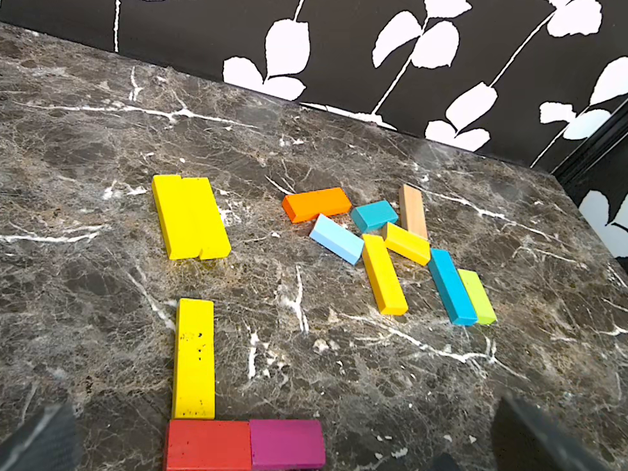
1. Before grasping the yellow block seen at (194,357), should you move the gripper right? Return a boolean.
false
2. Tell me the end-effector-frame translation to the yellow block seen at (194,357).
left 2.6 in, down 7.3 in and forward 7.1 in
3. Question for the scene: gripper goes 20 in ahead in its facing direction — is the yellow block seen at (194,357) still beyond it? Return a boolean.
false
